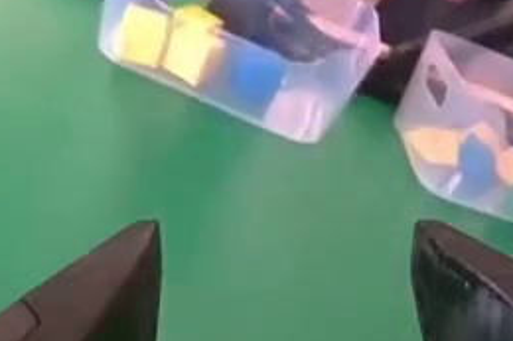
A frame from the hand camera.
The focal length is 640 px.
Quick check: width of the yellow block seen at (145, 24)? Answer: Around 0.033 metres.
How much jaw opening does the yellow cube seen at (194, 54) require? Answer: Around 0.035 metres.
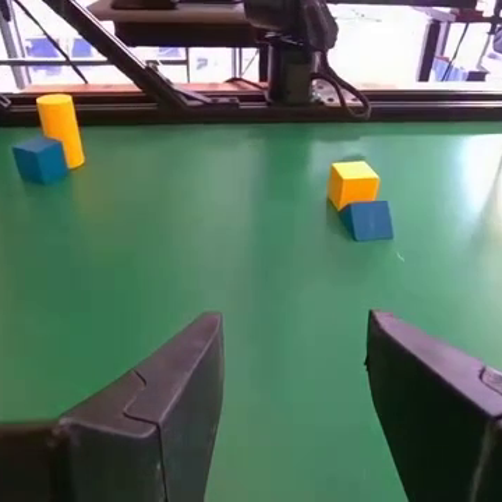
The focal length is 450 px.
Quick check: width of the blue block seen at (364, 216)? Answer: Around 0.034 metres.
